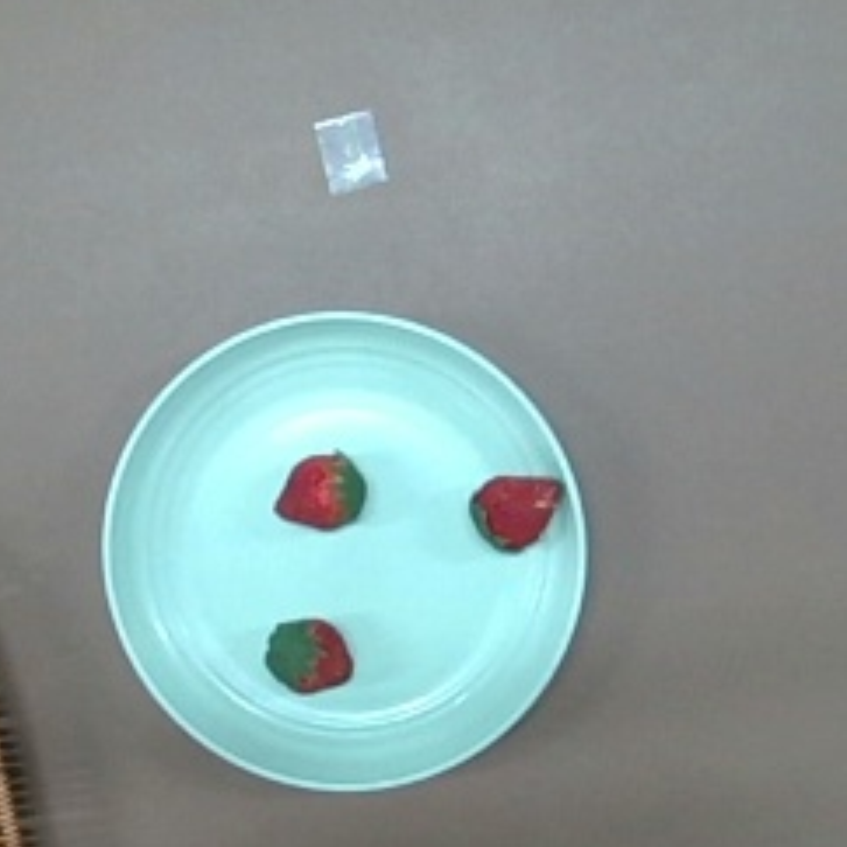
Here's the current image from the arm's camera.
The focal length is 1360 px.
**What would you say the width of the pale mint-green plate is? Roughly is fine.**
roughly 20 centimetres

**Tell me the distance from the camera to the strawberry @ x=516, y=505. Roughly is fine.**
roughly 54 centimetres

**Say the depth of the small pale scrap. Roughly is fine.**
roughly 56 centimetres

